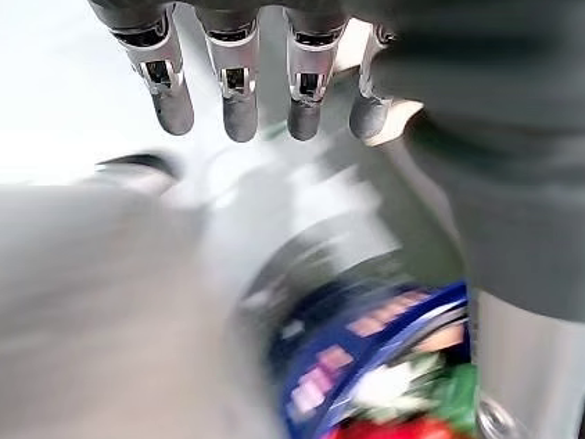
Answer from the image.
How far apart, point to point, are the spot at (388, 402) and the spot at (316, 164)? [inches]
13.4 inches.
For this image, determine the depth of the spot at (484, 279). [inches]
3.1 inches.
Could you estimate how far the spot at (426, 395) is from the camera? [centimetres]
53.7 centimetres.
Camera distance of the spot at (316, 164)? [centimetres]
65.7 centimetres.
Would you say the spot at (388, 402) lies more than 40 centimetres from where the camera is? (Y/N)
Y.
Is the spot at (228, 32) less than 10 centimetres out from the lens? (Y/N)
N.
